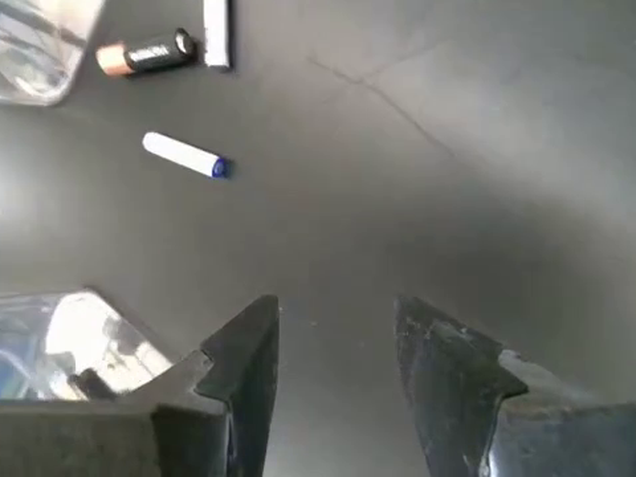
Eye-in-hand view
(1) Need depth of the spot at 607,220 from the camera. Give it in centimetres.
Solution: 15.3 centimeters
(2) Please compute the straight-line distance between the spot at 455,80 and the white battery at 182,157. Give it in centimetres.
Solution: 12.4 centimeters
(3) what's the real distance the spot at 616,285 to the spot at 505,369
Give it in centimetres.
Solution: 11.3 centimeters
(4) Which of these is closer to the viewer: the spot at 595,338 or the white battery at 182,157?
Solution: the spot at 595,338
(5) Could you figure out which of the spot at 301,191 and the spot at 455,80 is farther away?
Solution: the spot at 301,191
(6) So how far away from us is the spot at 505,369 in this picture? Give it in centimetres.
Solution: 6.8 centimeters
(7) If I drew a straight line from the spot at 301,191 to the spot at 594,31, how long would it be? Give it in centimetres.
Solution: 11.9 centimeters
